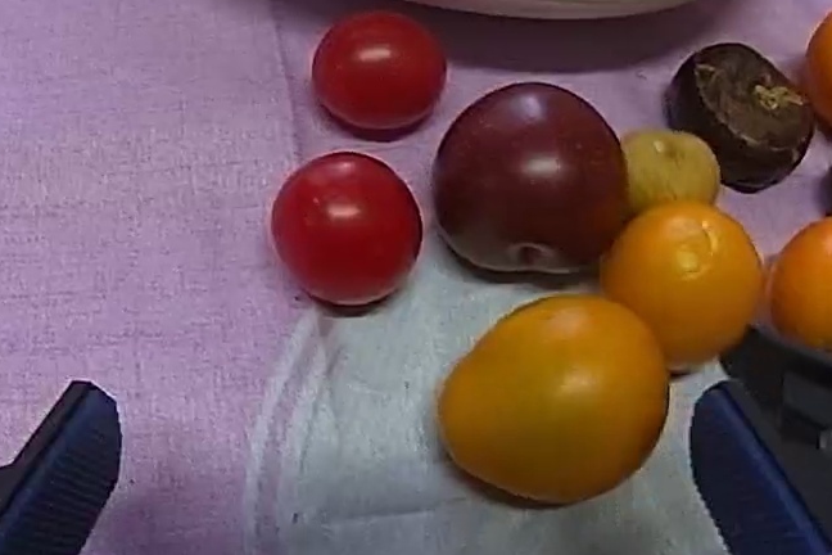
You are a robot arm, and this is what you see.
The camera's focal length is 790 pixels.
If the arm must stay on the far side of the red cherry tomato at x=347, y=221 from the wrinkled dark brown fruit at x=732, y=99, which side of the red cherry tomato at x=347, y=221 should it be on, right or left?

left

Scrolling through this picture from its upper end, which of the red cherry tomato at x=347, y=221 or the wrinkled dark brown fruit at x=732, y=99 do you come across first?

the wrinkled dark brown fruit

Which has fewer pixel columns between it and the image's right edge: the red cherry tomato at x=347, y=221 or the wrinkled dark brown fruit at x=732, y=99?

the wrinkled dark brown fruit

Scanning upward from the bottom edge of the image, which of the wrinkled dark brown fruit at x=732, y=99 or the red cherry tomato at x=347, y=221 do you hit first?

the red cherry tomato

